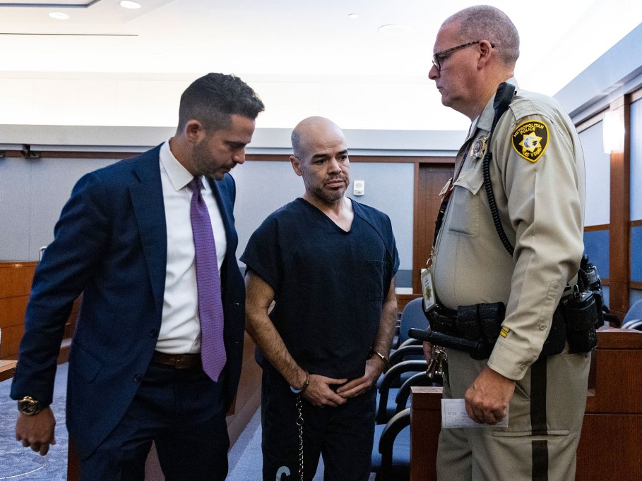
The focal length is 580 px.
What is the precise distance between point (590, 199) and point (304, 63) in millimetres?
3584

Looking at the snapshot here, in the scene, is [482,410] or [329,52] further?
[329,52]

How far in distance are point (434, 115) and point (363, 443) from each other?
583 cm

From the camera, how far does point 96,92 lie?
7299 millimetres

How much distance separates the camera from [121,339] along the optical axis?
1.39 metres

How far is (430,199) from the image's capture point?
7135mm

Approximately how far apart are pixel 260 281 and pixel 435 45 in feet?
2.78

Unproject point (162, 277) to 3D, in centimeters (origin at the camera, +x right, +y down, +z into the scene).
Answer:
(-38, 9, 141)

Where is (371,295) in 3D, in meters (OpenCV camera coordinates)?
(0.16, 0.17, 1.84)

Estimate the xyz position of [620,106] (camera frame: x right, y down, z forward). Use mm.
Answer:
(2380, -1064, 4572)

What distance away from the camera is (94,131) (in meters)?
7.03

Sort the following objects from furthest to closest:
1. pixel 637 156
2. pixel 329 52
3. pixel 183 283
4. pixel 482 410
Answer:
pixel 329 52 → pixel 637 156 → pixel 183 283 → pixel 482 410

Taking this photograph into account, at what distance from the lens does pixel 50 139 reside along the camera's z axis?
7.06 metres

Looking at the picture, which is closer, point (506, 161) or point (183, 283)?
point (506, 161)

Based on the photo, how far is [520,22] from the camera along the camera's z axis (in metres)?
5.50

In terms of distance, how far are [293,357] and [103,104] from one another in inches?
253

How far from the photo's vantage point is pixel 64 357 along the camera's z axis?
6053 millimetres

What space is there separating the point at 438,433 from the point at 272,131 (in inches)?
222

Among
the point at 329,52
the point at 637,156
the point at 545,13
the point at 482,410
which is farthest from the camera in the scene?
the point at 329,52

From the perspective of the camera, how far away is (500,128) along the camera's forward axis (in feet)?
4.14

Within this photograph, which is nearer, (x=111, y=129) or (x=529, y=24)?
(x=529, y=24)

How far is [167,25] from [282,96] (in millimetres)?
1686

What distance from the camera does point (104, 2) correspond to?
5224 millimetres
